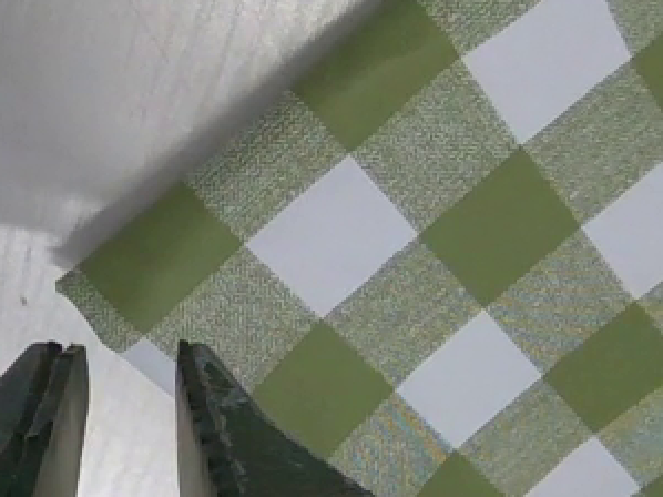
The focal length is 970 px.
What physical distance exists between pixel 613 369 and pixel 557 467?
0.029 m

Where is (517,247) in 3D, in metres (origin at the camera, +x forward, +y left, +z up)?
(0.220, -0.040, 0.001)

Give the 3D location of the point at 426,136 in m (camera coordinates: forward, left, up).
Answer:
(0.201, -0.019, 0.023)

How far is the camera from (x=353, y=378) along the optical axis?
217 mm

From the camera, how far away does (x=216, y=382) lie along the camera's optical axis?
120 millimetres

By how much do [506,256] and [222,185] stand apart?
67mm

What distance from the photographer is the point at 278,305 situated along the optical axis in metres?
0.204

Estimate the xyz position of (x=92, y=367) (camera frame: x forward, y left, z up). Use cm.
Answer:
(20.0, 5.0, -2.5)

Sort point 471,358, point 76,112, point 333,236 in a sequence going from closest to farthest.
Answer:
point 76,112
point 333,236
point 471,358

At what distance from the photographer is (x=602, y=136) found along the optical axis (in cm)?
21.3

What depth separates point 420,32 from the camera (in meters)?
0.189

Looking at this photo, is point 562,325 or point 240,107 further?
point 562,325

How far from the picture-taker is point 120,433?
21.0cm

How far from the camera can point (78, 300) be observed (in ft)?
0.626

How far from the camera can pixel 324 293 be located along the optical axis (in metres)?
0.208

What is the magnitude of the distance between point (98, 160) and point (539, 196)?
9.4cm

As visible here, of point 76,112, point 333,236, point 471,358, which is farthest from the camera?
point 471,358

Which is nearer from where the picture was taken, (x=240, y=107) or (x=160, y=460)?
(x=240, y=107)

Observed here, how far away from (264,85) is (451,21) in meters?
0.037

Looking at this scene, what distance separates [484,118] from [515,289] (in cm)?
4.2

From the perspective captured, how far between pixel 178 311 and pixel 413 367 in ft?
0.188

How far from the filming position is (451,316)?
22.2cm

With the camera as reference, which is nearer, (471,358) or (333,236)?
(333,236)
